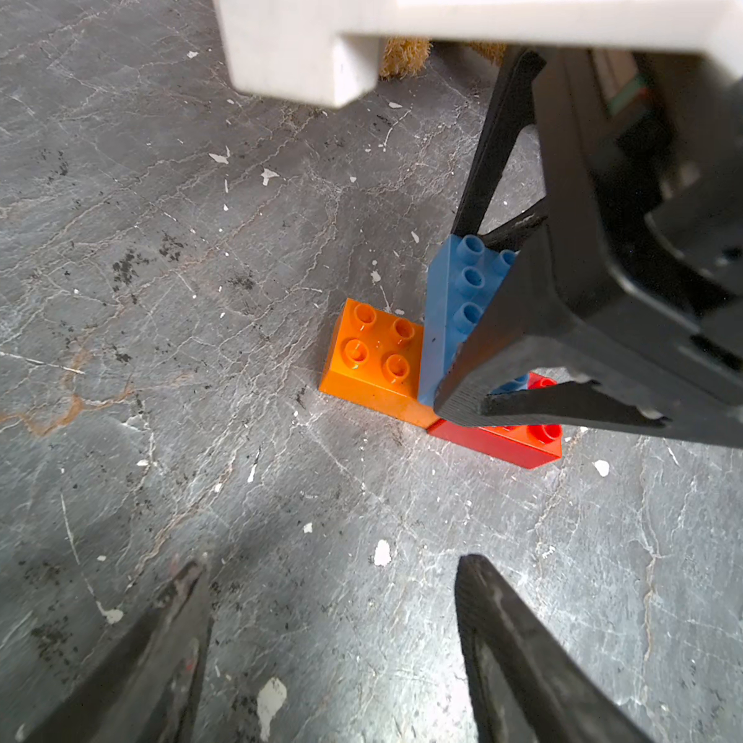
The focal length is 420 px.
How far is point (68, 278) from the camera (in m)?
0.159
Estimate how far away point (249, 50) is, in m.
0.075
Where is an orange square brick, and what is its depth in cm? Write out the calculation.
Pixel: (373, 362)
Edges: (374, 410), (406, 320)
Size in pixels = sqrt((406 - 374)^2 + (410 - 320)^2) = 96 px
Real size: about 3.5 cm
Distance = focal length * real size / size in pixels = 420 * 3.5 / 96 = 15.3 cm
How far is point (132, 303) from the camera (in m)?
0.162
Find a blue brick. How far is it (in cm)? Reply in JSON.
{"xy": [468, 269], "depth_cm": 15.6}
